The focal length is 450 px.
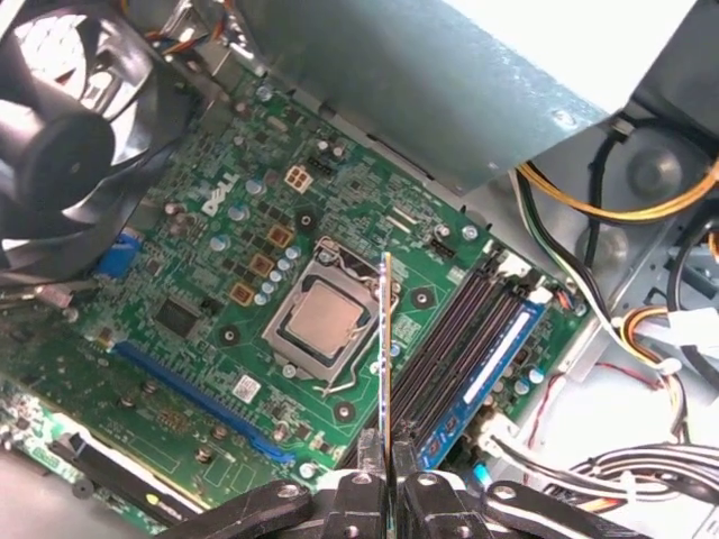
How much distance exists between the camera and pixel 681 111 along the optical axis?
0.759 feet

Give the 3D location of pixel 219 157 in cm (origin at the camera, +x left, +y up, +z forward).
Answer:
(7.4, 6.3, 23.8)

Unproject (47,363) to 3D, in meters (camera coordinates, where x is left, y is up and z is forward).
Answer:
(0.133, -0.038, 0.189)

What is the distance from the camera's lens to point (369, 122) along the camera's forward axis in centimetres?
22.4

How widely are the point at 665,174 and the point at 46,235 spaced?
305mm

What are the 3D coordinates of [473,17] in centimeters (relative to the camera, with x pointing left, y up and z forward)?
(-2.5, 5.7, 9.7)

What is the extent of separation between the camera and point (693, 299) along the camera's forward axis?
245 mm

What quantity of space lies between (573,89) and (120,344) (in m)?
0.235

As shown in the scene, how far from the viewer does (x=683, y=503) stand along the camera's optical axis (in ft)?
0.881

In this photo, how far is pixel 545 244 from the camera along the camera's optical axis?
236 mm

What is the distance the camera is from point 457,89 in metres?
0.132

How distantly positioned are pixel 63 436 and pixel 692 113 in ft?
1.226

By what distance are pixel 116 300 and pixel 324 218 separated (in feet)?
0.400

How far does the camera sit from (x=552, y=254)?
235 mm

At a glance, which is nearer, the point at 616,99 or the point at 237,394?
the point at 616,99

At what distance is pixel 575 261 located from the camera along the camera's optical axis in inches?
9.31

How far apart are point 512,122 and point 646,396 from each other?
212 millimetres

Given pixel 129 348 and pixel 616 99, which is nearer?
pixel 616 99

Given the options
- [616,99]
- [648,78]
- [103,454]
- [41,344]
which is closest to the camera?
[616,99]

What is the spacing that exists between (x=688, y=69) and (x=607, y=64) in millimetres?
154

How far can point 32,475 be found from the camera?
0.240 m

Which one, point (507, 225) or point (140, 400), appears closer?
point (140, 400)

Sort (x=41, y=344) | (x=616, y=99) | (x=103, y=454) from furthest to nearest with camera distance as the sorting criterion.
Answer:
(x=41, y=344) → (x=103, y=454) → (x=616, y=99)
